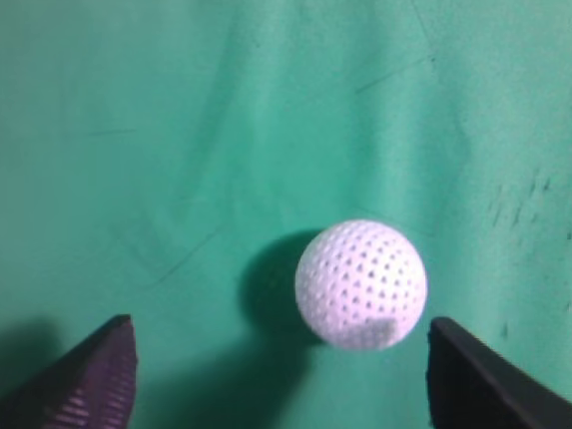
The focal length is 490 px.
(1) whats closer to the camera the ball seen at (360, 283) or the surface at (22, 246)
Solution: The ball seen at (360, 283) is closer.
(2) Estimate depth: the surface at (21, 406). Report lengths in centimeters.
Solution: The surface at (21, 406) sits about 7 centimeters away.
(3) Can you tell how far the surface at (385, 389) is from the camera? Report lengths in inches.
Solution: It's 7 inches away.
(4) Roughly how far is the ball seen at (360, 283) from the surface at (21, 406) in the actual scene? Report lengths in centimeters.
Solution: Approximately 9 centimeters.
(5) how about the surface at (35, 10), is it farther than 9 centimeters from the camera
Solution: Yep
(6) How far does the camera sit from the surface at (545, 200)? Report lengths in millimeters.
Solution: Roughly 173 millimeters from the viewpoint.
